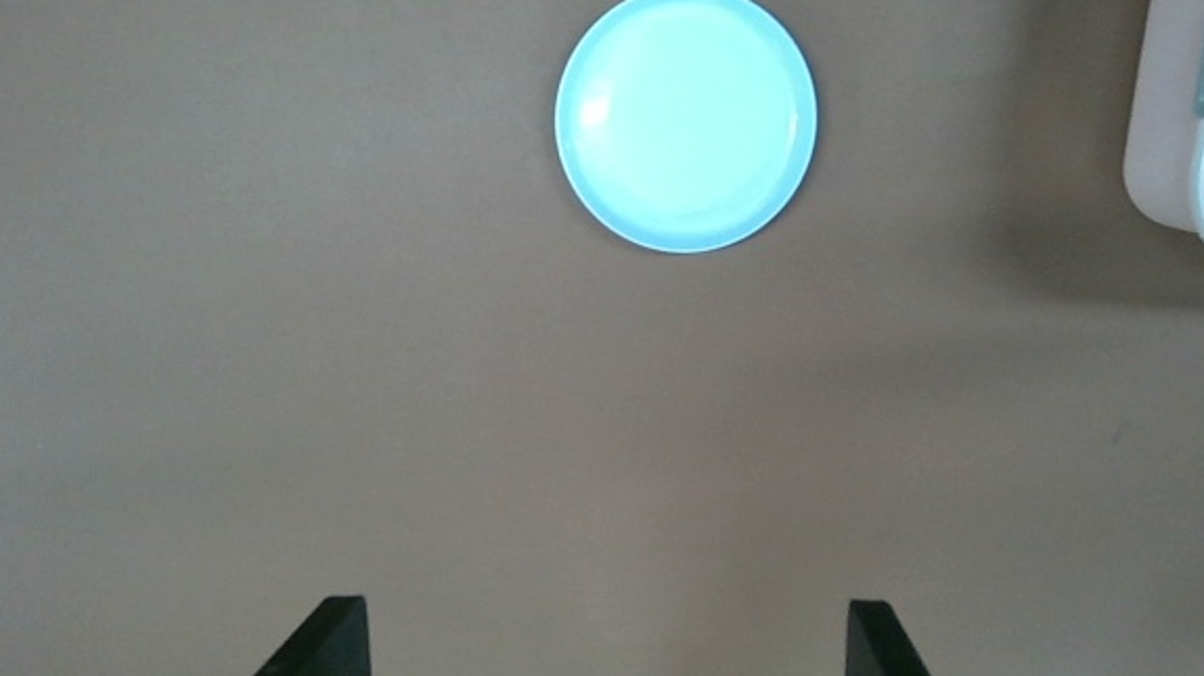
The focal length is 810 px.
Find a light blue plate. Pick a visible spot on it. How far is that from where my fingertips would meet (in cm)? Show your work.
Where the fingertips would meet: at (607, 646), depth ≈ 16.4 cm
Light blue plate: at (685, 116), depth ≈ 58.8 cm
Forward = object depth - fingertip depth = 58.8 - 16.4 = 42.4 cm
Right of the fingertips ≈ 3.0 cm
Down from the fingertips ≈ -22.4 cm
Total distance = √(forward² + right² + down²) = √(42.4² + 3.0² + (-22.4)²) = 48.0 cm
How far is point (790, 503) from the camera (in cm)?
65.6
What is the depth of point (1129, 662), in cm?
67.3
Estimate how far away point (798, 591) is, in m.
0.673
